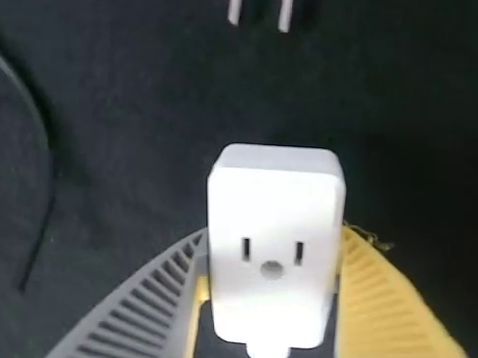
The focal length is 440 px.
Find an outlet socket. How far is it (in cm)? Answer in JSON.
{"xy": [277, 205], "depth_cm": 10.3}
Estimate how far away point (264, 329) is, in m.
0.117
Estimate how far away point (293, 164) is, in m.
0.104
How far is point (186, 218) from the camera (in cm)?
14.1
